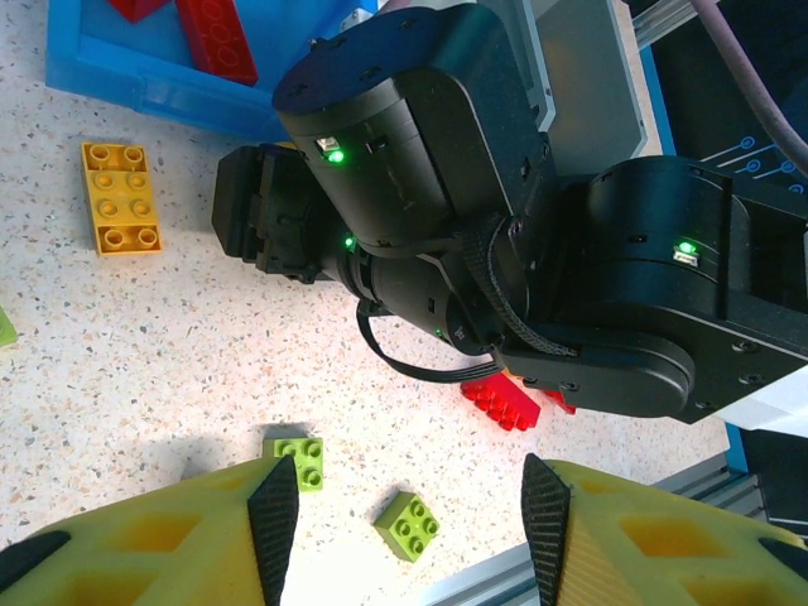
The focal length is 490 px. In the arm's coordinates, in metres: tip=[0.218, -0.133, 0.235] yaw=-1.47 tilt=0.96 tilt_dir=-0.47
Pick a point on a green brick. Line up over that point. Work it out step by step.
Green brick: pixel (6, 331)
Where the gripper would land: (159, 458)
Offset right in the picture ≈ -0.077 m
Offset up in the picture ≈ 0.059 m
Picture right, in the arm's axes = (cos(yaw), sin(yaw)) = (cos(-1.47), sin(-1.47)) = (0.101, -0.995)
Picture up, in the arm's axes = (-sin(yaw), cos(yaw)) = (0.995, 0.101)
Move = offset right · picture right + offset up · picture up = -0.077 · (0.101, -0.995) + 0.059 · (0.995, 0.101) = (0.051, 0.083) m
Target = tip + move = (0.218, -0.133) + (0.051, 0.083) = (0.269, -0.050) m
Length of the move = √(0.051² + 0.083²) = 0.097 m
Lined up to begin with (within 0.02 m)? 0.097 ≥ 0.02, so no
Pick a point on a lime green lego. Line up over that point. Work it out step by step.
Lime green lego: pixel (408, 527)
Where the gripper would land: (159, 458)
Offset right in the picture ≈ 0.154 m
Offset up in the picture ≈ -0.044 m
Picture right, in the arm's axes = (cos(yaw), sin(yaw)) = (cos(-1.47), sin(-1.47)) = (0.101, -0.995)
Picture up, in the arm's axes = (-sin(yaw), cos(yaw)) = (0.995, 0.101)
Move = offset right · picture right + offset up · picture up = 0.154 · (0.101, -0.995) + (-0.044) · (0.995, 0.101) = (-0.028, -0.158) m
Target = tip + move = (0.218, -0.133) + (-0.028, -0.158) = (0.190, -0.291) m
Length of the move = √((-0.028)² + (-0.158)²) = 0.160 m
Lined up to begin with (within 0.02 m)? 0.160 ≥ 0.02, so no
